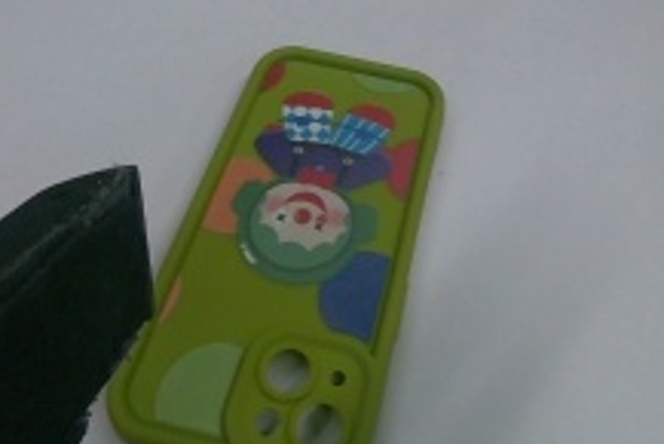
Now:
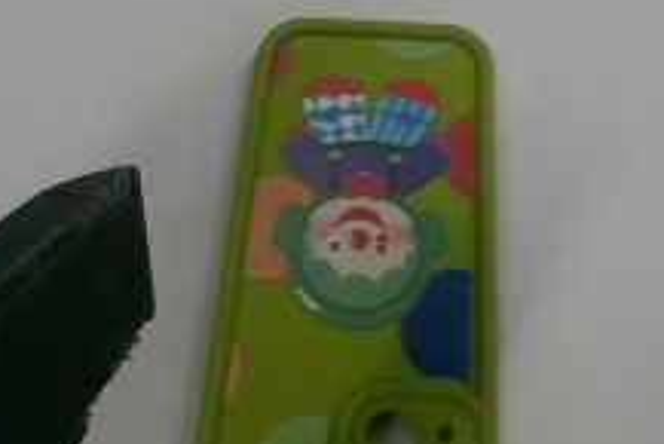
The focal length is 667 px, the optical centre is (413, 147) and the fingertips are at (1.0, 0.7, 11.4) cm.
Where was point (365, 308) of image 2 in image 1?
[294, 269]
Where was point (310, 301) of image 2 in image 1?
[250, 255]
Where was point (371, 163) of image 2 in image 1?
[327, 162]
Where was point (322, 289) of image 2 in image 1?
[262, 248]
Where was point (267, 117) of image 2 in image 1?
[250, 114]
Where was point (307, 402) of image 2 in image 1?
[227, 332]
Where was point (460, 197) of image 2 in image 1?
[394, 199]
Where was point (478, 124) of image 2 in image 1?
[422, 147]
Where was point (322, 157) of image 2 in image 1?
[288, 150]
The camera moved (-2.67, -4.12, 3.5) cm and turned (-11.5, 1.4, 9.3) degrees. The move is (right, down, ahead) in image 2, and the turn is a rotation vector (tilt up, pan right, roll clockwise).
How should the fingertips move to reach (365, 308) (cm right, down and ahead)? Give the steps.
Same point in image 1: (294, 269)
Lens distortion: small
Corrected for the turn = (294, 269) rotated by (11.5, -1.4, -9.3) degrees = (290, 153)
Disparity in y = 153 - 308 = -155 px
Pixels from centre = 153 - 147 = 6 px
Depth = (focal length * move down - pixels from centre * move ahead) / disparity = (667 * (-4.12) - 6 * 3.5) / (-155) = (-2748.04 - 21) / (-155) = -2769.04 / (-155) = 17.9 cm
Right of the camera = (x - centre x) * depth / focal length = (365 - 413) * 17.9 / 667 = -1.3 cm
Down from the camera = (y - centre y) * depth / focal length = (308 - 147) * 17.9 / 667 = 4.3 cm
Offset = (right, down, depth) - fingertips = (-1.3, 4.3, 17.9) - (1.0, 0.7, 11.4) = (-2.3, 3.6, 6.5) cm
Is that point where the fingertips would close? no
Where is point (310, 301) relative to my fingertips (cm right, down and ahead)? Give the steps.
Same point in image 1: (250, 255)
Lens distortion: small
Corrected for the turn = (250, 255) rotated by (11.5, -1.4, -9.3) degrees = (244, 147)
Disparity in y = 147 - 301 = -154 px
Pixels from centre = 147 - 147 = 0 px
Depth = (focal length * move down - pixels from centre * move ahead) / disparity = (667 * (-4.12) - 0 * 3.5) / (-154) = (-2748.04 - 0) / (-154) = -2748.04 / (-154) = 17.8 cm
Right of the camera = (x - centre x) * depth / focal length = (310 - 413) * 17.8 / 667 = -2.7 cm
Down from the camera = (y - centre y) * depth / focal length = (301 - 147) * 17.8 / 667 = 4.1 cm
Offset = (right, down, depth) - fingertips = (-2.7, 4.1, 17.8) - (1.0, 0.7, 11.4) = (-3.7, 3.4, 6.4) cm
Is that point where the fingertips would close? no
